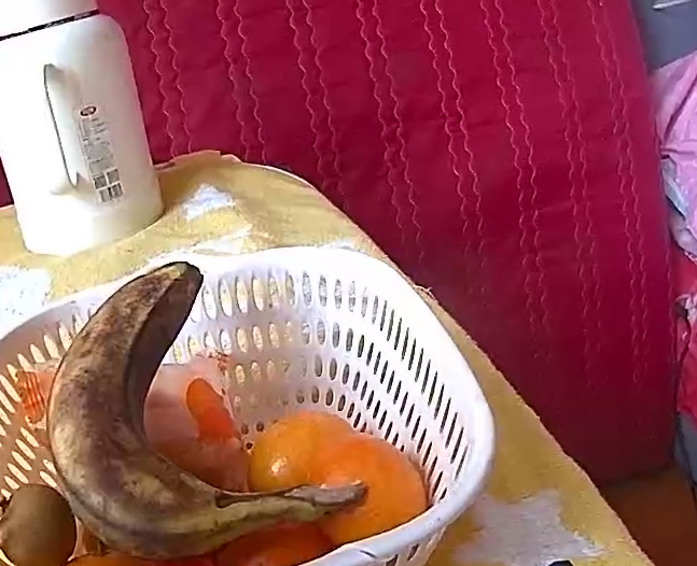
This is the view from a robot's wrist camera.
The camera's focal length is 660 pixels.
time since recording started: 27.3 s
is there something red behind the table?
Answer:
yes, a red quilted surface
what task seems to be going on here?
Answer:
maybe picking or placing fruit
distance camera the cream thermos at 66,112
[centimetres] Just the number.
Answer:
44.7
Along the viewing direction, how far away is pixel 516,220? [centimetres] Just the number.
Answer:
101.8
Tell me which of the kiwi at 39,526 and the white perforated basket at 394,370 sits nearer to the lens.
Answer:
kiwi
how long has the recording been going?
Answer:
it's been going for 27.3 s.
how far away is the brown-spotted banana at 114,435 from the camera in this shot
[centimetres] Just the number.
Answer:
18.0
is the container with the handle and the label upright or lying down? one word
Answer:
upright
